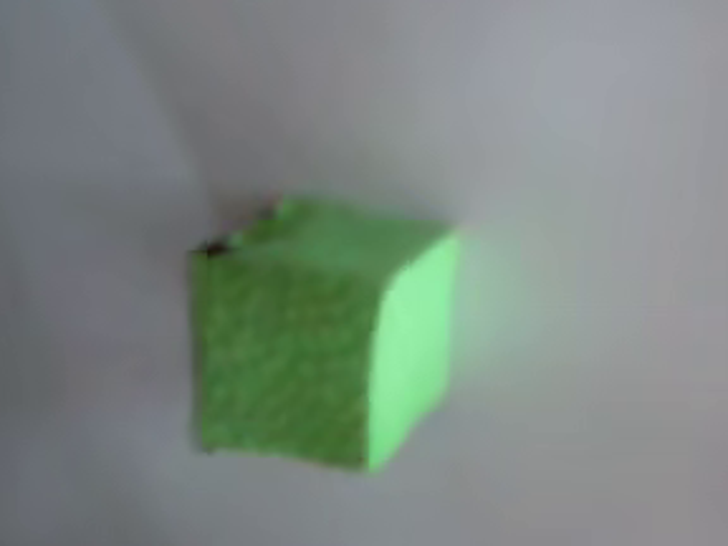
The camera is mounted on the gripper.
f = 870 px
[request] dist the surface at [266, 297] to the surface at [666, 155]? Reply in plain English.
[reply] roughly 2.4 inches
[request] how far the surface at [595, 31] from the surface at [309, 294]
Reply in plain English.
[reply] approx 2.2 inches
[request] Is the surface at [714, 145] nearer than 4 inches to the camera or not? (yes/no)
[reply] no
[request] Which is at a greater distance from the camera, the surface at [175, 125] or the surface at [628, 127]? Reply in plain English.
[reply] I'd go with the surface at [175, 125].
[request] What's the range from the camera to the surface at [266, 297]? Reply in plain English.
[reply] Roughly 5.0 inches.
